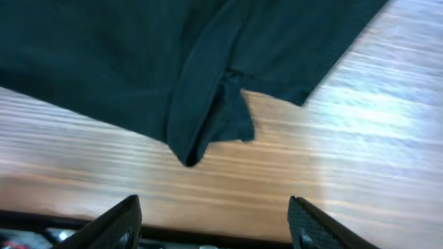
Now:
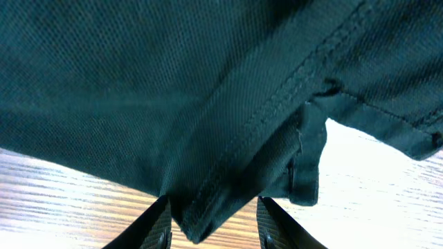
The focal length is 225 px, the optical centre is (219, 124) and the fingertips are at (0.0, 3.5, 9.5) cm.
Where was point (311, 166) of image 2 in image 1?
[244, 117]
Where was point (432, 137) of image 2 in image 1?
[299, 92]
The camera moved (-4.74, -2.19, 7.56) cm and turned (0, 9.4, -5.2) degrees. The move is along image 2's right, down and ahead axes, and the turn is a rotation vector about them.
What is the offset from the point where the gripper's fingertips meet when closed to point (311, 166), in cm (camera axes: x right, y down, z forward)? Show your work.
Same point in image 1: (244, 117)
Lens distortion: small
Corrected for the turn = (244, 117) rotated by (0, -9.4, 5.2) degrees = (208, 118)
Disparity in x = 208 - 311 = -103 px
Pixels from centre = 208 - 219 = -11 px
Depth = (focal length * move right - pixels from centre * move ahead) / disparity = (225 * (-4.74) - (-11) * 7.56) / (-103) = (-1066.5 - (-83.16)) / (-103) = -983.34 / (-103) = 9.5 cm
Right of the camera = (x - centre x) * depth / focal length = (311 - 219) * 9.5 / 225 = 3.9 cm
Down from the camera = (y - centre y) * depth / focal length = (166 - 124) * 9.5 / 225 = 1.8 cm
From the fingertips = (right, down, depth) - fingertips = (3.9, 1.8, 9.5) - (0.0, 3.5, 9.5) = (3.9, -1.7, 0.0) cm
Would the fingertips close on that exact spot? maybe
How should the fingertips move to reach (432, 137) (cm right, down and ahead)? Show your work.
Same point in image 1: (299, 92)
Lens distortion: small
Corrected for the turn = (299, 92) rotated by (0, -9.4, 5.2) degrees = (262, 99)
Disparity in x = 262 - 432 = -170 px
Pixels from centre = 262 - 219 = 43 px
Depth = (focal length * move right - pixels from centre * move ahead) / disparity = (225 * (-4.74) - 43 * 7.56) / (-170) = (-1066.5 - 325.08) / (-170) = -1391.58 / (-170) = 8.2 cm
Right of the camera = (x - centre x) * depth / focal length = (432 - 219) * 8.2 / 225 = 7.8 cm
Down from the camera = (y - centre y) * depth / focal length = (137 - 124) * 8.2 / 225 = 0.5 cm
From the fingertips = (right, down, depth) - fingertips = (7.8, 0.5, 8.2) - (0.0, 3.5, 9.5) = (7.8, -3.0, -1.3) cm
Would the fingertips close on that exact spot? no
